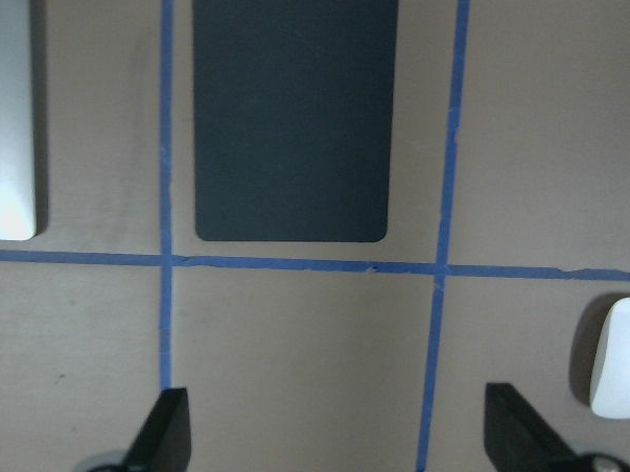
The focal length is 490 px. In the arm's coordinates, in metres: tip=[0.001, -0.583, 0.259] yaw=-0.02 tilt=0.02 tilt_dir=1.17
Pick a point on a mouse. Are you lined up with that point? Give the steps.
Mouse: at (610, 380)
Spot straight below the gripper: (310, 260)
Error right in the picture: about 0.265 m
Error up in the picture: about -0.113 m
Picture right, in the arm's axes = (cos(yaw), sin(yaw)) = (cos(-0.02), sin(-0.02)) = (1.000, -0.020)
Picture up, in the arm's axes = (-sin(yaw), cos(yaw)) = (0.020, 1.000)
Move = error right * picture right + error up * picture up = 0.265 * (1.000, -0.020) + (-0.113) * (0.020, 1.000) = (0.263, -0.118) m
Target = tip + move = (0.001, -0.583) + (0.263, -0.118) = (0.264, -0.701) m
Distance to move = sqrt(0.263^2 + (-0.118)^2) = 0.288 m
Lined up (within 0.02 m)? 0.288 >= 0.02, so no
